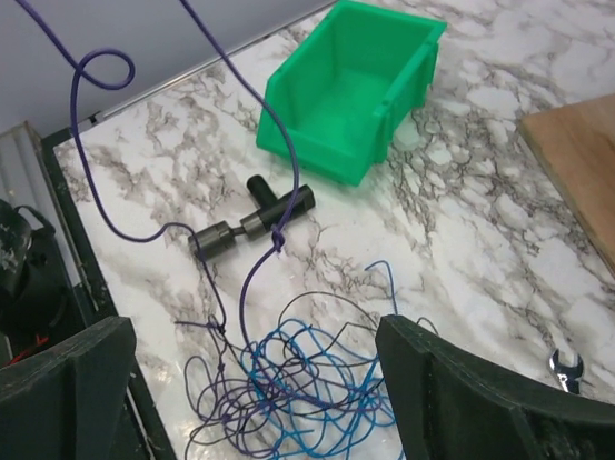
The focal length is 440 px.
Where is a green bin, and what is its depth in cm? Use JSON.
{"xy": [341, 95], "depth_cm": 50.5}
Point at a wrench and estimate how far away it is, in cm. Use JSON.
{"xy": [569, 377], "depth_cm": 32.8}
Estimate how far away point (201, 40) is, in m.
0.605
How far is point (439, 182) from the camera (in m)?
0.431
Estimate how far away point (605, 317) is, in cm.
34.6
